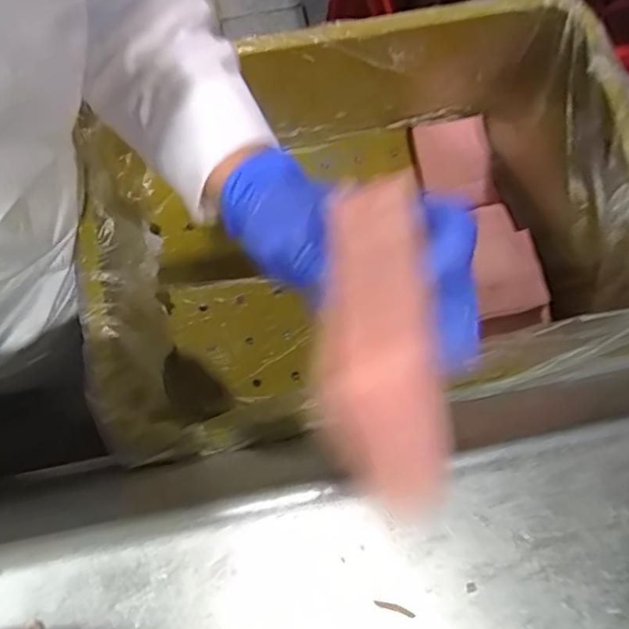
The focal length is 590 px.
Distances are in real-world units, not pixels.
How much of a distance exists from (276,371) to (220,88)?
1.597 feet

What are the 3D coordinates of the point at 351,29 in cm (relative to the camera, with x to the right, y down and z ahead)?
(3.5, -27.6, 55.2)

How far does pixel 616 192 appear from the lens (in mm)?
583

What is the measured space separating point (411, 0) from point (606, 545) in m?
0.688

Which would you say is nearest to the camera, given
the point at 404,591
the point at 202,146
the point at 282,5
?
the point at 404,591

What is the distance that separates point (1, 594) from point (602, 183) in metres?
0.595

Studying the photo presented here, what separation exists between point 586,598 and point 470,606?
0.045 meters

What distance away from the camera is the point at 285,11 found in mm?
1412

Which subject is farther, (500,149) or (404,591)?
(500,149)

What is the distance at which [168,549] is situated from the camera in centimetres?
24.9

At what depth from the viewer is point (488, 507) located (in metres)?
0.254

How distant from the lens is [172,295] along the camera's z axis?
0.734 m

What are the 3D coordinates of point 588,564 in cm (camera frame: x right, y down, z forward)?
(10.6, 9.7, 25.6)

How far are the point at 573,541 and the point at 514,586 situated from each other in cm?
3.0

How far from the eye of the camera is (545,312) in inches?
28.89

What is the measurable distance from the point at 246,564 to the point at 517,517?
0.111 metres

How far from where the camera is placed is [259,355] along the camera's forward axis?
2.463 ft

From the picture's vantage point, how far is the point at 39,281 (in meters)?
0.418

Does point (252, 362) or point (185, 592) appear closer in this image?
point (185, 592)

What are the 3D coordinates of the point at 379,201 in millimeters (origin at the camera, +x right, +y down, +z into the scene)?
(22, -41, 209)

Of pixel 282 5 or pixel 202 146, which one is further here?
pixel 282 5

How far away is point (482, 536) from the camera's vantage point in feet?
0.830

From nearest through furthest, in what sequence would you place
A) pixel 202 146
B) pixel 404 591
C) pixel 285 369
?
pixel 404 591
pixel 202 146
pixel 285 369
